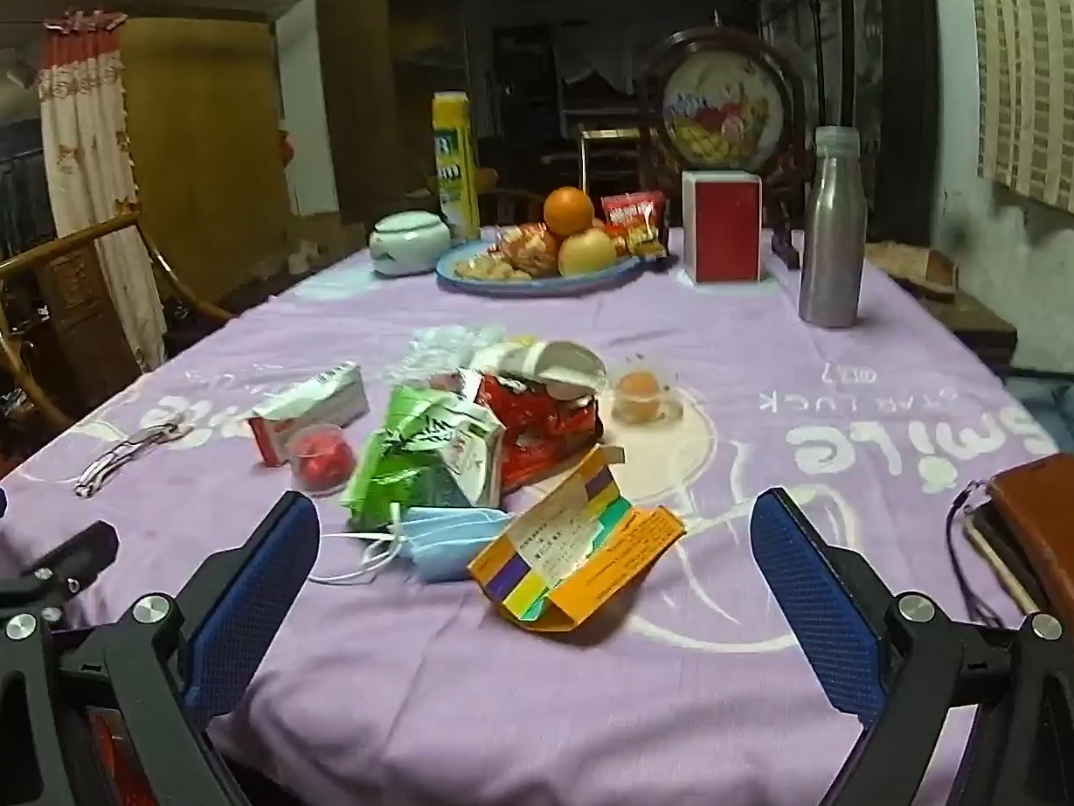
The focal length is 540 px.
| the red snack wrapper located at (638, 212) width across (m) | 0.081 |
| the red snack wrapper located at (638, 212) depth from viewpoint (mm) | 750 |
